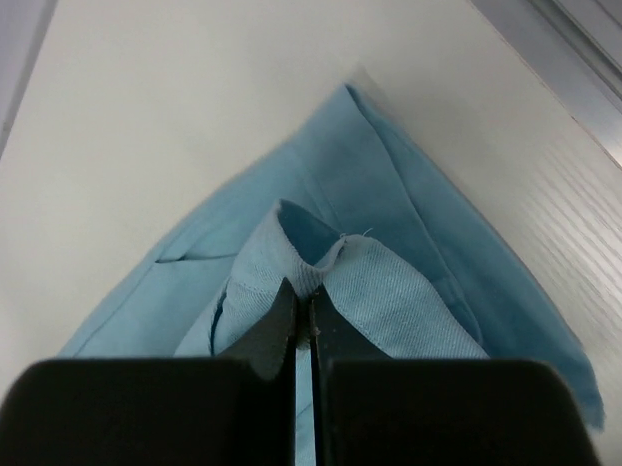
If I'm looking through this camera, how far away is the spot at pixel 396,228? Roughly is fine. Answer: Roughly 200 millimetres.
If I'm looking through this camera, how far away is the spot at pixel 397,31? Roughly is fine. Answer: Roughly 185 millimetres.
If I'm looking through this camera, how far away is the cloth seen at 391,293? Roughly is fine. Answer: Roughly 162 millimetres.
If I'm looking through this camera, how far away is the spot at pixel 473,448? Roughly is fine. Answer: Roughly 29 millimetres.
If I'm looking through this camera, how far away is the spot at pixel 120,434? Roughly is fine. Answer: Roughly 30 millimetres.
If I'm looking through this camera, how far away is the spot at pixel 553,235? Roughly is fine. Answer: Roughly 175 millimetres.
